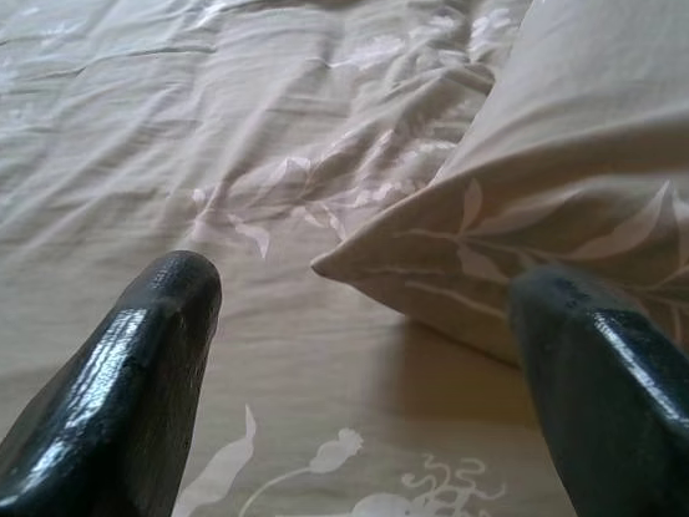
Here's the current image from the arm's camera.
Query: What depth does the camera see pixel (231, 97) at (inches)?
Result: About 19.6 inches.
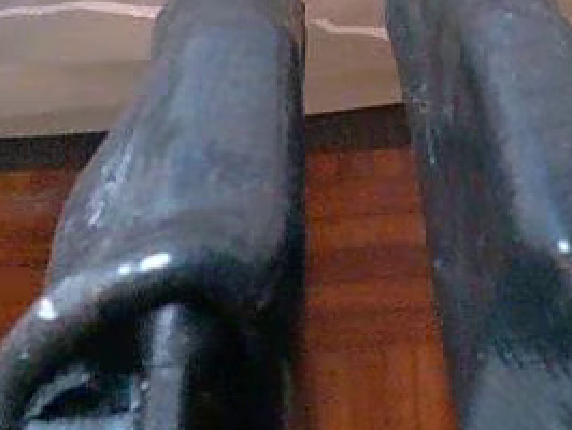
Query: What depth does the camera see pixel (263, 121) at (inches)?
Result: About 2.6 inches.
